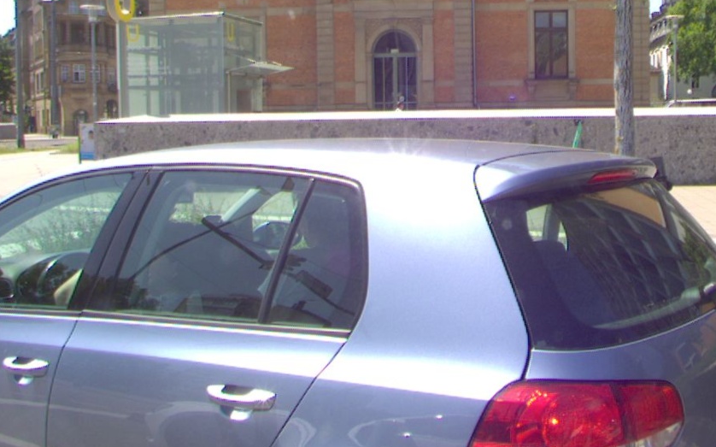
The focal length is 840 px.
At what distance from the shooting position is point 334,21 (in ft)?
106

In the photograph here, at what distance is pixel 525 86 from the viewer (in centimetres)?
3234

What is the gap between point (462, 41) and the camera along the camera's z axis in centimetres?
3171

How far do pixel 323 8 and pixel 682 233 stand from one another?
3111cm

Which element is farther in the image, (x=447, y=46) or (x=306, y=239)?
(x=447, y=46)

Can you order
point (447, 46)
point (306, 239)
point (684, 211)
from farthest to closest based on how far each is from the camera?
point (447, 46) → point (306, 239) → point (684, 211)

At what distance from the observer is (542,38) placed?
3695 centimetres

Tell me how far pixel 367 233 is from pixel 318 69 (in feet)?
101

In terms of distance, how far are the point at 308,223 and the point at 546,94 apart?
3031cm

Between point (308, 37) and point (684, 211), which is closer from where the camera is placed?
point (684, 211)

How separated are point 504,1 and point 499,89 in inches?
132

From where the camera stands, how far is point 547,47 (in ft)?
121

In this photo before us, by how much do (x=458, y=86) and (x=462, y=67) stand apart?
2.33 ft

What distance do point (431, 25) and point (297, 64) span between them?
5.69 metres

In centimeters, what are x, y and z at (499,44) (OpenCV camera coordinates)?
(560, -679, 3228)

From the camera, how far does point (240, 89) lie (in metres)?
25.9

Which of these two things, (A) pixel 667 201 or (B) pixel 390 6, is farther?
(B) pixel 390 6

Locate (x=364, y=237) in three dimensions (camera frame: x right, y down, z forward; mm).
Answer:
(29, 48, 3241)

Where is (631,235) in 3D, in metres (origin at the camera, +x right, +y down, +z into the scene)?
(0.89, 0.04, 2.67)

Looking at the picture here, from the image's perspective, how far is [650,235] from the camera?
271 centimetres

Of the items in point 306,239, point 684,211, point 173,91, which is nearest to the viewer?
point 684,211

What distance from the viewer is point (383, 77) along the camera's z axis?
43173mm

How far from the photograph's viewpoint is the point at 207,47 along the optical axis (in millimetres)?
24803
